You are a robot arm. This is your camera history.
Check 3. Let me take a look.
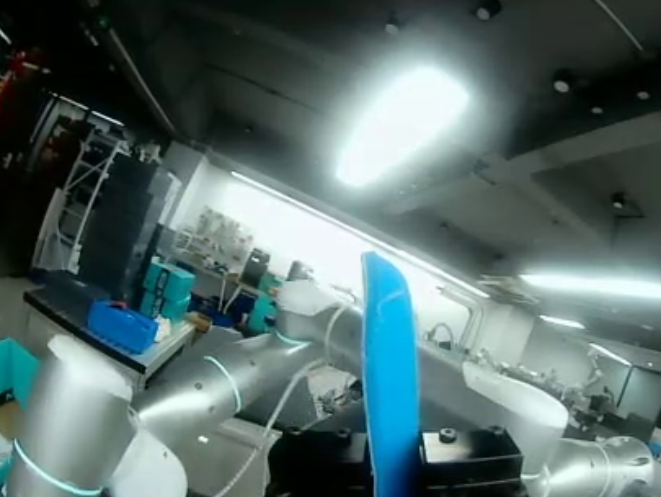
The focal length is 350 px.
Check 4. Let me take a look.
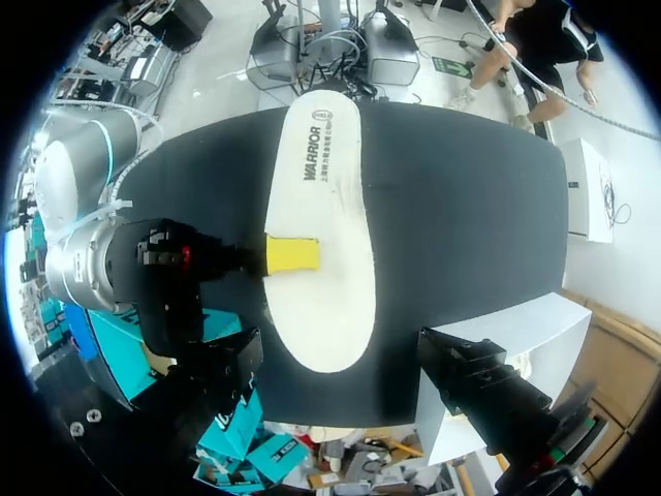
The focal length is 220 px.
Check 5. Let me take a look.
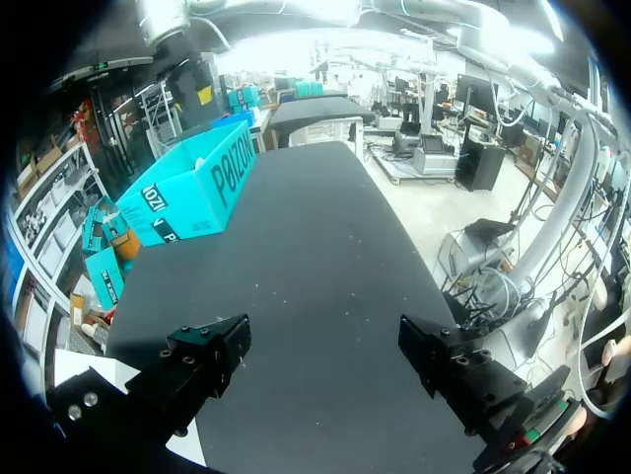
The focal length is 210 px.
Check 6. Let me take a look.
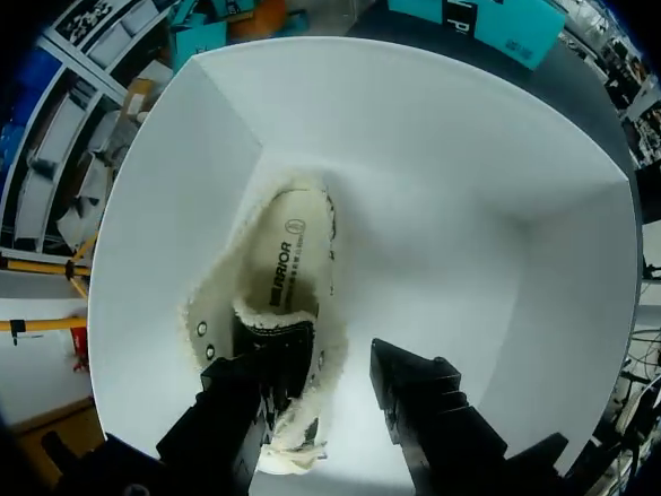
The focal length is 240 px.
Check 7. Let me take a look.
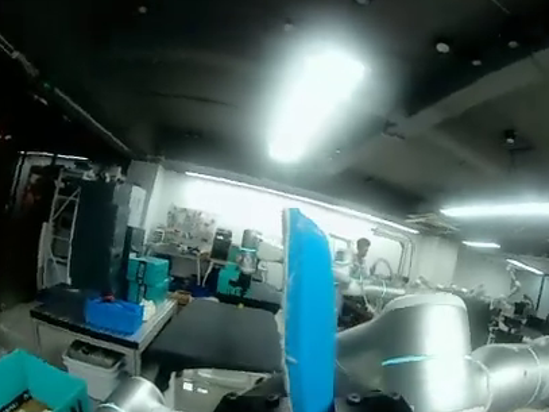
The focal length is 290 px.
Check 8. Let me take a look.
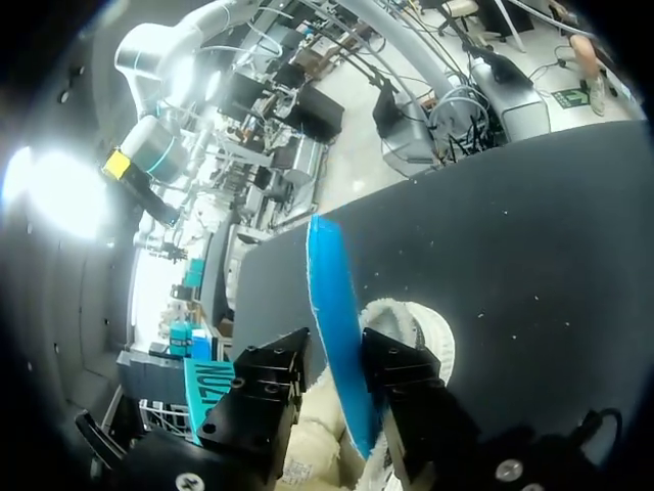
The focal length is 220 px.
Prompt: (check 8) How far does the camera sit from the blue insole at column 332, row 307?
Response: 0.10 meters

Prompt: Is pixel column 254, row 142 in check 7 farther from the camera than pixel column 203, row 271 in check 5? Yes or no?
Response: Yes

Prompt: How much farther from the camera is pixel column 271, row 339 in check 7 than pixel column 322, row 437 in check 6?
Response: 1.39 meters

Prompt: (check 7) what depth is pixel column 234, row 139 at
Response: 4.30 meters

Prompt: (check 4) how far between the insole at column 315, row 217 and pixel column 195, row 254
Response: 0.09 meters

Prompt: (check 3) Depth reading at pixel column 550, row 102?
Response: 1.80 meters

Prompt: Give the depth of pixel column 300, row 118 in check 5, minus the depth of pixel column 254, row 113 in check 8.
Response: -0.50 meters

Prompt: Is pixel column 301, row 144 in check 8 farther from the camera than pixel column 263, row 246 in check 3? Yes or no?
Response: No

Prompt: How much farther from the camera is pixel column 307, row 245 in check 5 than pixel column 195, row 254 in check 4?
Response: 0.25 meters

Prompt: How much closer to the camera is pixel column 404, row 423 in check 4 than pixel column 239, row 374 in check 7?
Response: 0.70 meters

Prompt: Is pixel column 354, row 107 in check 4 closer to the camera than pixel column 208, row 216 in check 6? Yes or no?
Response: Yes

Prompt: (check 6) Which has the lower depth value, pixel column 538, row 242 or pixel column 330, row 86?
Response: Pixel column 330, row 86

